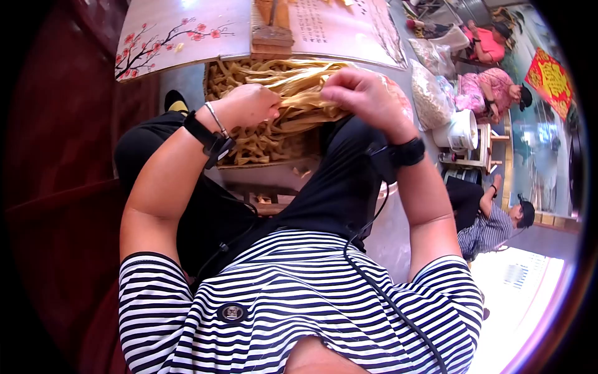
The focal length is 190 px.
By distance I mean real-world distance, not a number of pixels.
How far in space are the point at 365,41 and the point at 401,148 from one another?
0.245m

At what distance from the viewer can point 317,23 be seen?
267 mm

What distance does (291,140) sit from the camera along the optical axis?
55.8 cm

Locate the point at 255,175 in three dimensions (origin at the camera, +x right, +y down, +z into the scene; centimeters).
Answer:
(-14.5, 0.8, 72.7)

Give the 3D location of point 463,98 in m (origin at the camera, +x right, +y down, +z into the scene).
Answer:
(1.405, -0.621, 1.009)

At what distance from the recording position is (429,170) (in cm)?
24.3

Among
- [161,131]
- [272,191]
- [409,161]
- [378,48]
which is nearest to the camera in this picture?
[409,161]

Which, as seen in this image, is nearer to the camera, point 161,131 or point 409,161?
point 409,161

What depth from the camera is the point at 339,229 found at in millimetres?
371

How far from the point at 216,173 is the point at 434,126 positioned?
142.9 cm

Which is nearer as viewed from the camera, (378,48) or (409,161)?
(409,161)

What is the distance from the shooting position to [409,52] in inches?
46.81

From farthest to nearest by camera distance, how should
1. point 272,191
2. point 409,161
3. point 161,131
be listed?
point 272,191, point 161,131, point 409,161

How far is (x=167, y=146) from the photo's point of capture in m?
0.223

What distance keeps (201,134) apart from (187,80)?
1.913 ft

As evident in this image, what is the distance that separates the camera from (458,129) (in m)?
0.982

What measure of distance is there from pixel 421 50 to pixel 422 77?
41.3 cm

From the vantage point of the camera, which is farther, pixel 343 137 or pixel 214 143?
pixel 343 137

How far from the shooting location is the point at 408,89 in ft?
3.882

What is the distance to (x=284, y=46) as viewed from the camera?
8.89 inches

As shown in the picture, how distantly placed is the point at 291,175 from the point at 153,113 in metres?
0.603

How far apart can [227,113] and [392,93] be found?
46.7 centimetres

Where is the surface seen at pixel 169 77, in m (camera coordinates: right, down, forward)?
(-0.504, -0.393, 0.585)
